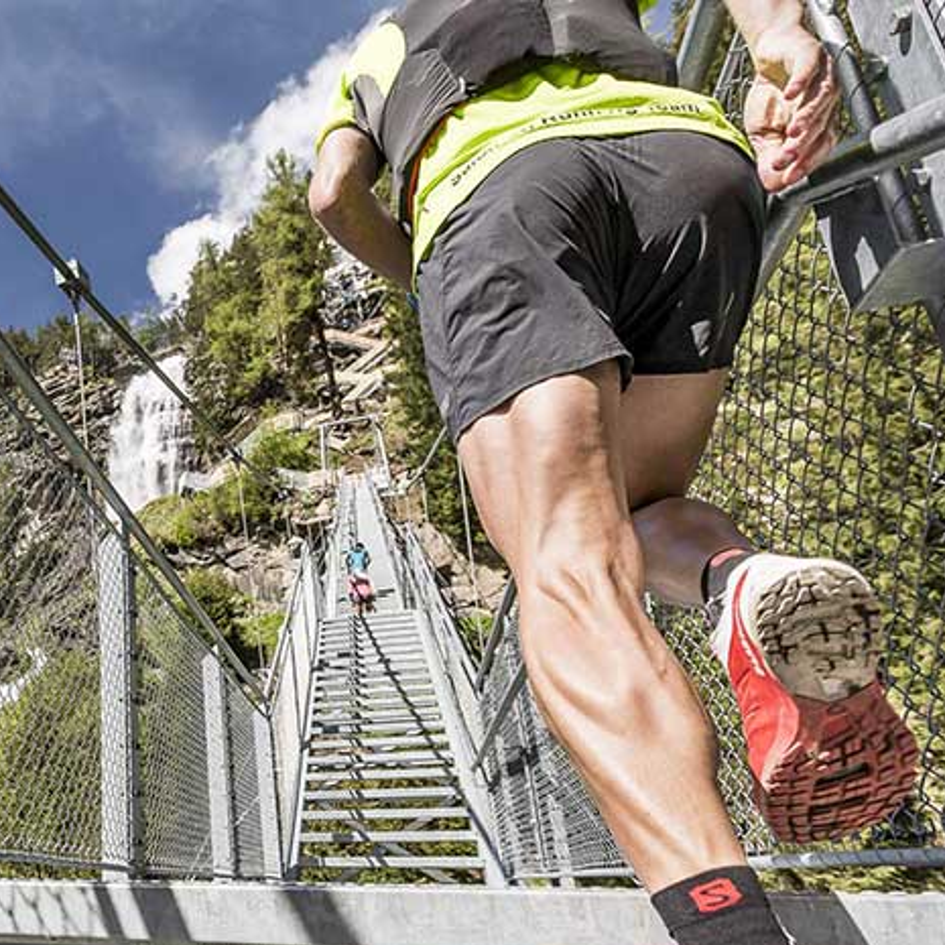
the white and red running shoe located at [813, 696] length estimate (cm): 26.2
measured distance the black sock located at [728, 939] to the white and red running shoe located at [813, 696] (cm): 28.0
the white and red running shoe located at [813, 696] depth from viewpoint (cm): 92.1
